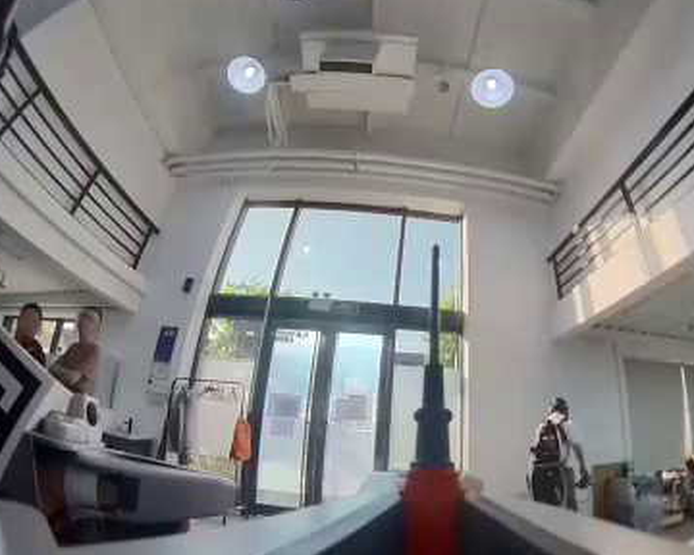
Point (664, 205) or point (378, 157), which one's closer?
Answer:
I'd say point (664, 205).
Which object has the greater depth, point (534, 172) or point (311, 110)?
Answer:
Point (311, 110) is the farther one.
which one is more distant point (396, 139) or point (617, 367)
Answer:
Probably point (396, 139).
